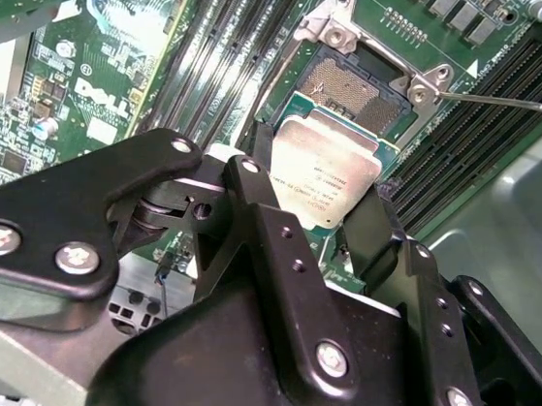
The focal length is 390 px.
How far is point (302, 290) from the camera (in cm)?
7.1
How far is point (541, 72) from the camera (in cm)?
16.7
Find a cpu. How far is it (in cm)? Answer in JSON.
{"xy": [331, 160], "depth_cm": 14.2}
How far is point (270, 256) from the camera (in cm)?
7.5
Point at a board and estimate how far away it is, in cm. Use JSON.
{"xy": [36, 81], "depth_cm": 17.9}
